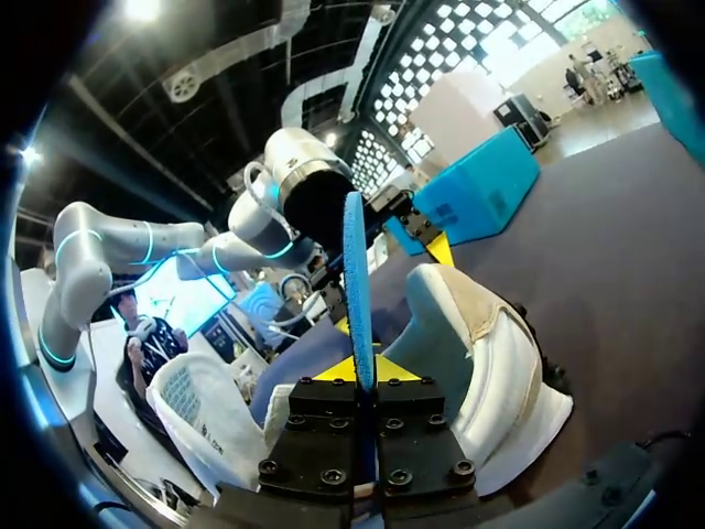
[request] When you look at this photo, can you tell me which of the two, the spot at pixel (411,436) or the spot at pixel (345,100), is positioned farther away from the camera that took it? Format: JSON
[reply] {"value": "spot at pixel (345,100)"}
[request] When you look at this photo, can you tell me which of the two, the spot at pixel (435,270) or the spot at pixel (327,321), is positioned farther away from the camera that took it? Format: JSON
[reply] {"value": "spot at pixel (327,321)"}
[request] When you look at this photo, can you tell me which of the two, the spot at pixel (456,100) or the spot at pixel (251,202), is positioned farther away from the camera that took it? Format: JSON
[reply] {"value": "spot at pixel (456,100)"}
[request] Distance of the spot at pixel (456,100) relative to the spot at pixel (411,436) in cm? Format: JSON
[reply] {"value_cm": 629.2}
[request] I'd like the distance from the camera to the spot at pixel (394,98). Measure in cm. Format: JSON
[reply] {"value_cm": 535.6}
